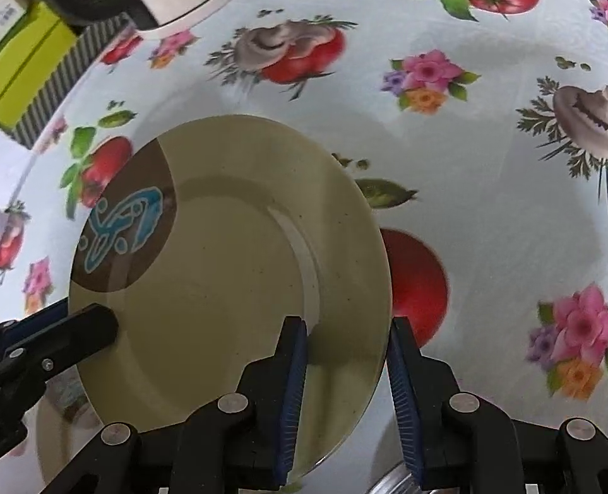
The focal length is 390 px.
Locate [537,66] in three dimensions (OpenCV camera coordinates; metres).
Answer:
(0.146, -0.114, 0.194)

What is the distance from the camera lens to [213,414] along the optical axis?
7.7cm

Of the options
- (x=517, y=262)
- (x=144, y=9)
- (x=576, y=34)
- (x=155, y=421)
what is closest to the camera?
(x=155, y=421)

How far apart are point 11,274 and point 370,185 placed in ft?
1.164

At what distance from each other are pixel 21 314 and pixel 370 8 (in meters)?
0.397

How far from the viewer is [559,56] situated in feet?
0.625

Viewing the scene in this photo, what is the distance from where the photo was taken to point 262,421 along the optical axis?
3.09 inches

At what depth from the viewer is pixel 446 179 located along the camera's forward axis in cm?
19.3

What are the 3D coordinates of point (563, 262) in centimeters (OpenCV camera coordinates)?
(12.5, 0.9, 15.9)

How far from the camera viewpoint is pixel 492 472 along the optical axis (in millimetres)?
54

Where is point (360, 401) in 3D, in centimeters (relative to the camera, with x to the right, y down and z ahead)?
(1.7, 4.9, 11.4)

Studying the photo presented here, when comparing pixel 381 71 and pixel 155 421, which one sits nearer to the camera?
pixel 155 421

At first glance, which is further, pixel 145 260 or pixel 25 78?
pixel 25 78

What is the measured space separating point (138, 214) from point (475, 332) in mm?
162

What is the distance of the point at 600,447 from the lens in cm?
5.3

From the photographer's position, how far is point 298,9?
0.917ft

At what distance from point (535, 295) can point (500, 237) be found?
0.034 metres

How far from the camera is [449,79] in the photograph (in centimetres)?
21.1

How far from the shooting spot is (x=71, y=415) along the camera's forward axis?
22.3 cm

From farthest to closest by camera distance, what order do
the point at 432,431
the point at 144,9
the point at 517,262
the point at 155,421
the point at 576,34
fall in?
the point at 144,9, the point at 576,34, the point at 517,262, the point at 155,421, the point at 432,431

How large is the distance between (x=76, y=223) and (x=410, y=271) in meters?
0.267

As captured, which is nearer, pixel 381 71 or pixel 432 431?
pixel 432 431
